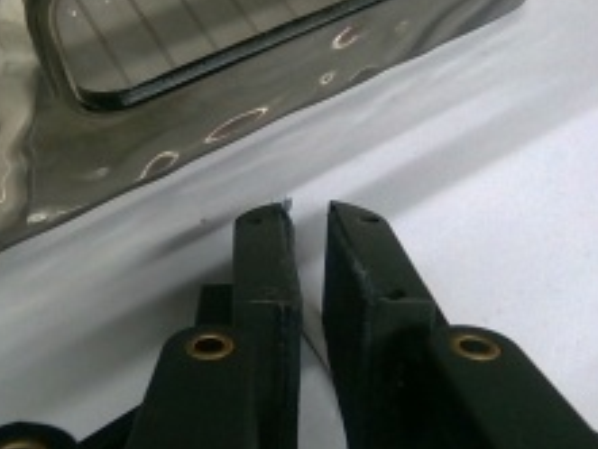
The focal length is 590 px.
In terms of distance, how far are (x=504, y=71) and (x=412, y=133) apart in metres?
0.031

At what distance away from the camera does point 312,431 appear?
9.3 cm

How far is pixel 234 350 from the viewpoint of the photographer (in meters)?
0.066

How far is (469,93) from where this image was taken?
0.462ft

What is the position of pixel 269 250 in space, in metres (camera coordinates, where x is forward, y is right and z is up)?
(0.086, -0.005, -0.004)

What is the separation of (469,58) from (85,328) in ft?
0.352

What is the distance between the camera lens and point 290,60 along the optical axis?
10.5cm

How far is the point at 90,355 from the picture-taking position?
0.299 feet

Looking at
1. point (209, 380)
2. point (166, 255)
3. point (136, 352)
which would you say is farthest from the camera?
point (166, 255)

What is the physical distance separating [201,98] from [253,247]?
0.095 feet

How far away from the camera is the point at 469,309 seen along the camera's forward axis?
10.4 cm

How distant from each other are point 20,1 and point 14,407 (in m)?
0.060

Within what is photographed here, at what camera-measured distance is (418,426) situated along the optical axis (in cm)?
7.3

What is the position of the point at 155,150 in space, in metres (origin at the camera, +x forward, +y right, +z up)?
(0.106, -0.026, 0.014)

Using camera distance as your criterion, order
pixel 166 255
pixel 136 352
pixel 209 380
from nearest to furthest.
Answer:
pixel 209 380 → pixel 136 352 → pixel 166 255

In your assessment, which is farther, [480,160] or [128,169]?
[480,160]

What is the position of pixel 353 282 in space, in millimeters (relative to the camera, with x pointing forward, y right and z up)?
(81, 7, -8)

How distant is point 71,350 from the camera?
3.58 inches

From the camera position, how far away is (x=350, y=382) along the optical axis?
81mm

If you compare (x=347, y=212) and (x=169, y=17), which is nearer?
(x=347, y=212)

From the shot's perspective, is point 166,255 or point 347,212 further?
point 166,255

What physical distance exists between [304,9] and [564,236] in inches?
2.94

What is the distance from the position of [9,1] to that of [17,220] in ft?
0.169
